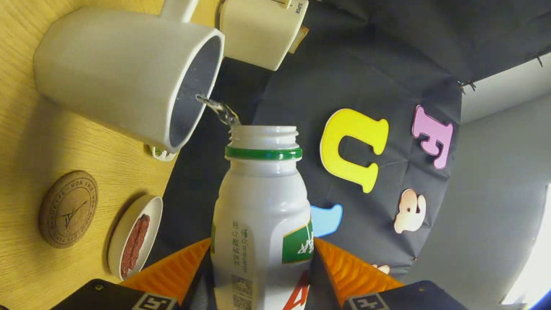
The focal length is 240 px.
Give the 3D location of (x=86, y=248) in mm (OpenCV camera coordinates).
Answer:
(-235, 139, 204)

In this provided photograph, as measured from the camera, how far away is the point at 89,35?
2.89 inches

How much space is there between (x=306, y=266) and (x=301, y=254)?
0.040ft

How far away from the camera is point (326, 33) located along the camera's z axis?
2.903ft

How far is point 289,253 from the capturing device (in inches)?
4.12

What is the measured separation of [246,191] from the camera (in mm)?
106

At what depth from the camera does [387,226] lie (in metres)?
0.910

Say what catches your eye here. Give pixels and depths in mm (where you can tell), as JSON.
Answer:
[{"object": "white boxy appliance", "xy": [262, 26], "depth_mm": 418}, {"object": "white cup", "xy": [121, 69], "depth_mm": 78}, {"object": "small white dish", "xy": [134, 235]}, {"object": "round brown cork coaster", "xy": [68, 209], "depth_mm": 155}, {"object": "thin clear stream", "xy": [218, 109]}, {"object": "small white bottle", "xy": [260, 240], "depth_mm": 100}]

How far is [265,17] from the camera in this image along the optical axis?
399 mm

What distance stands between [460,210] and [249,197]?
4.907 ft

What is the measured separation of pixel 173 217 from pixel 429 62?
148.3 centimetres

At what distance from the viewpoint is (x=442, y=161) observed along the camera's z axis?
1.006 meters

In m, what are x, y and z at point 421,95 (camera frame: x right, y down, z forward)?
(0.731, -0.326, 0.983)

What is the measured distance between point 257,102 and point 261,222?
74.6 cm

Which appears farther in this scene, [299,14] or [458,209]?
[458,209]

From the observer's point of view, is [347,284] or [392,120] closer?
[347,284]

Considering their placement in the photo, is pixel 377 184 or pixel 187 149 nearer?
pixel 187 149

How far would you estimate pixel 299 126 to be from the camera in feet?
2.738
